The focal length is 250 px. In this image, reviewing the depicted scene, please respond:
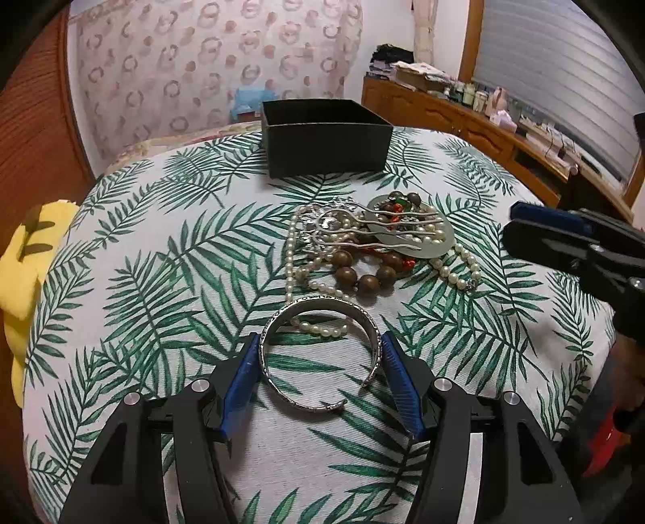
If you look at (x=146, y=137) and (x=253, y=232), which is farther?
(x=146, y=137)

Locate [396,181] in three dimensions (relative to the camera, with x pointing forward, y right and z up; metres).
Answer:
(0.246, 0.080, 0.099)

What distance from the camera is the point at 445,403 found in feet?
0.212

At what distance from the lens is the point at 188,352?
0.391 ft

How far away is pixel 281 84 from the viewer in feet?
5.140

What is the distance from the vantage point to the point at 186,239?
17.4 centimetres

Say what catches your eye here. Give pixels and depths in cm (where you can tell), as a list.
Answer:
- pale jade bangle (423, 246)
- pearl necklace (452, 277)
- silver hair comb (335, 222): 17.9 cm
- silver cuff bangle (321, 351)
- leaf-print bedcover (141, 290): 14.1 cm
- yellow plush toy (24, 258)

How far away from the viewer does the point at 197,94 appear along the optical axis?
1.356 metres

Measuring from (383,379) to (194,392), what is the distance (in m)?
0.091

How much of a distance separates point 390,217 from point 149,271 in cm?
18.0

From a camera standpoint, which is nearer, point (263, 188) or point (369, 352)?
point (369, 352)

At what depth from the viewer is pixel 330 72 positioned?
1.575m

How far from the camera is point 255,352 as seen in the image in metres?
0.106

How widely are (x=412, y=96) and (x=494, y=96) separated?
1.989 ft

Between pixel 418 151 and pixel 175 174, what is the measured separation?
0.331 metres

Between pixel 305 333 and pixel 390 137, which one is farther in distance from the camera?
pixel 390 137

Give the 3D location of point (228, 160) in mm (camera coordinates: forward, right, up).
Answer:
(261, -112, 137)

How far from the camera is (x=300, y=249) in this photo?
0.568 ft
